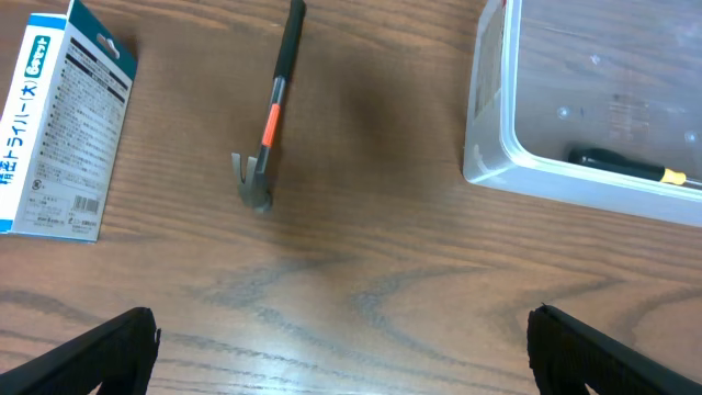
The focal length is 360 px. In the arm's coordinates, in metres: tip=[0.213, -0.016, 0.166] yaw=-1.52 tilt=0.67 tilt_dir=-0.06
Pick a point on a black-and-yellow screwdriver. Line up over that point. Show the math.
Black-and-yellow screwdriver: pixel (598, 158)
Spot straight below the gripper: (330, 291)
Error right in the image ≈ 0.225 m
Error up in the image ≈ 0.112 m
Image right, in the arm's axes = (cos(yaw), sin(yaw)) = (cos(-1.52), sin(-1.52)) = (0.051, -0.999)
Image up, in the arm's axes = (-sin(yaw), cos(yaw)) = (0.999, 0.051)
Move = error right * image right + error up * image up = 0.225 * (0.051, -0.999) + 0.112 * (0.999, 0.051) = (0.123, -0.219) m
Target = tip + move = (0.213, -0.016) + (0.123, -0.219) = (0.336, -0.235) m
Length of the move = sqrt(0.123^2 + (-0.219)^2) = 0.251 m
Lined up already (within 0.02 m)? 0.251 >= 0.02, so no
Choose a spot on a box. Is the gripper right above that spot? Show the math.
Box: pixel (61, 120)
Spot straight below the gripper: (330, 291)
Error right in the image ≈ -0.171 m
Error up in the image ≈ 0.105 m
Image right, in the arm's axes = (cos(yaw), sin(yaw)) = (cos(-1.52), sin(-1.52)) = (0.051, -0.999)
Image up, in the arm's axes = (-sin(yaw), cos(yaw)) = (0.999, 0.051)
Move = error right * image right + error up * image up = -0.171 * (0.051, -0.999) + 0.105 * (0.999, 0.051) = (0.096, 0.176) m
Target = tip + move = (0.213, -0.016) + (0.096, 0.176) = (0.309, 0.160) m
Length of the move = sqrt(0.096^2 + 0.176^2) = 0.200 m
Lined up (within 0.02 m)? 0.200 >= 0.02, so no
